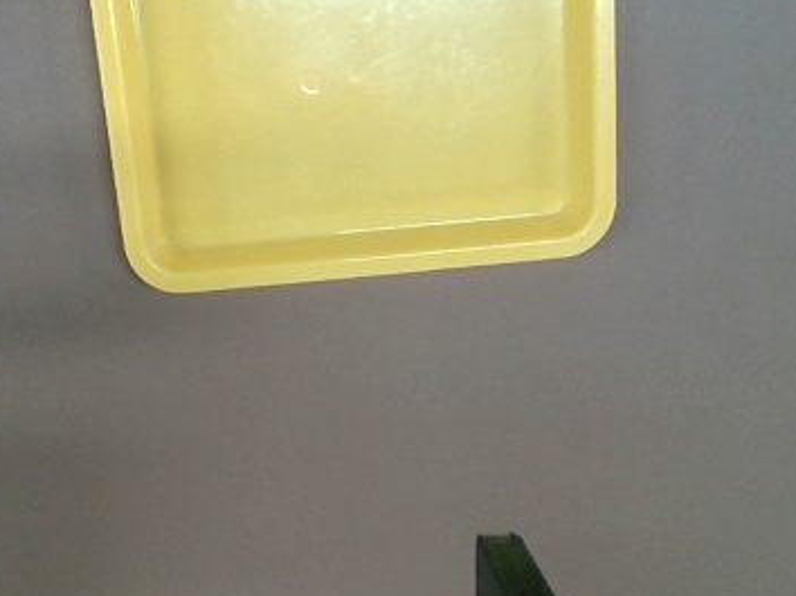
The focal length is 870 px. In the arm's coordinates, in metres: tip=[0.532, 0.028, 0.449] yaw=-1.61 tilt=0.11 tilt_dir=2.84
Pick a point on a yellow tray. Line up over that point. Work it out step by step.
Yellow tray: pixel (127, 208)
Where the gripper would land: (273, 177)
Error right in the picture ≈ -0.098 m
Error up in the picture ≈ -0.017 m
Picture right, in the arm's axes = (cos(yaw), sin(yaw)) = (cos(-1.61), sin(-1.61)) = (-0.039, -0.999)
Picture up, in the arm's axes = (-sin(yaw), cos(yaw)) = (0.999, -0.039)
Move = error right · picture right + error up · picture up = -0.098 · (-0.039, -0.999) + (-0.017) · (0.999, -0.039) = (-0.013, 0.099) m
New position = tip + move = (0.532, 0.028) + (-0.013, 0.099) = (0.519, 0.127) m
Length of the move = √((-0.013)² + 0.099²) = 0.100 m
Lined up before moving (within 0.02 m)? 0.100 ≥ 0.02, so no
